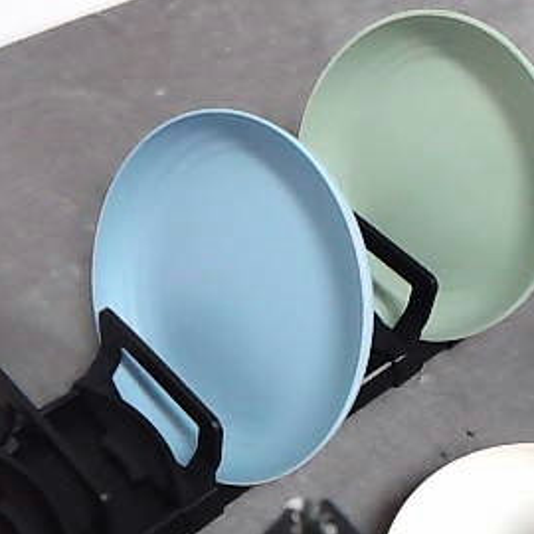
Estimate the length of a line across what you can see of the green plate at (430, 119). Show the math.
Physical span ≈ 19.4 cm
Opposite edges: (370, 26), (532, 289)
Apparent span = √((532 − 370)² + (289 − 26)²) = 309 px
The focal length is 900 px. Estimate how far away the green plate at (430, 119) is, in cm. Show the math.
Distance from the camera = focal length × physical span / apparent span = 900 × 19.4 / 309 = 56.5 cm
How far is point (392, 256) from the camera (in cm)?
55.7
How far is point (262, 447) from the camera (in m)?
0.497
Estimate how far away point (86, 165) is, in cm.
70.5
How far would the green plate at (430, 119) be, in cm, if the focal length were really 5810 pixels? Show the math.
Distance from the camera = focal length × physical span / apparent span = 5810 × 19.4 / 309 = 364.8 cm
